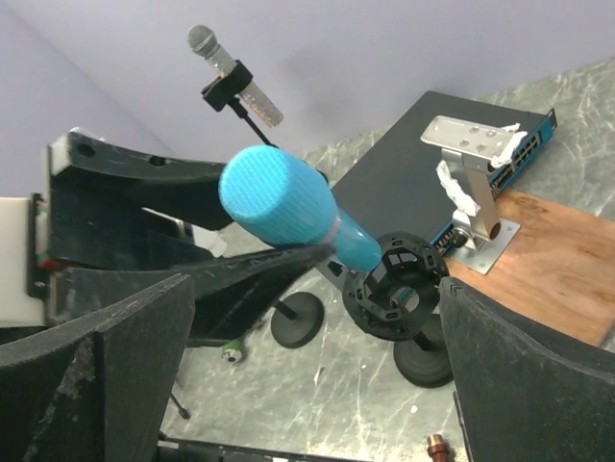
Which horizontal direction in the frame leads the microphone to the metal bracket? right
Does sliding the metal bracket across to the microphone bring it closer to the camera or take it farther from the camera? closer
